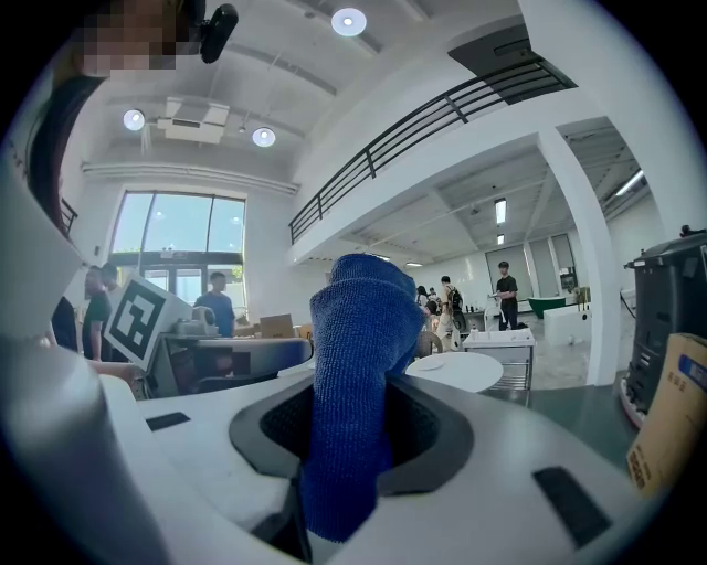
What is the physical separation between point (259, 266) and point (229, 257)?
32.42 inches

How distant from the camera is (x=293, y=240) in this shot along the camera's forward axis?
452.7cm

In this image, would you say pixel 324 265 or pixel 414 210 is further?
pixel 324 265

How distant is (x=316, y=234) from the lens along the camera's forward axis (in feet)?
10.796

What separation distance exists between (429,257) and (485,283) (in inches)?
90.51

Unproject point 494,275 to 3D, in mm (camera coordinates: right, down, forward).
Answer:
(4889, -454, 4781)

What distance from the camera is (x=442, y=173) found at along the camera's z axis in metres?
1.528

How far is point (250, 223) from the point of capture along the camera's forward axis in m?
3.874

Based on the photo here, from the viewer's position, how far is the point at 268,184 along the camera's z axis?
4049 mm

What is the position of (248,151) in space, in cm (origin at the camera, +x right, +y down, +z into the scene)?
(-298.4, -386.0, 342.7)

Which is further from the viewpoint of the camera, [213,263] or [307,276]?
[307,276]

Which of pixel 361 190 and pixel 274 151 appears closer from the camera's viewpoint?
pixel 361 190

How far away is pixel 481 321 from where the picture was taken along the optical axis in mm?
3349

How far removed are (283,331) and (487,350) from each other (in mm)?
2973

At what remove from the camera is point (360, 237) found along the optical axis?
3.687 metres

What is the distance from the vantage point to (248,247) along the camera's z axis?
3789 millimetres

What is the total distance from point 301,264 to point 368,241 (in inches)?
83.91

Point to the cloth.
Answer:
(359,321)
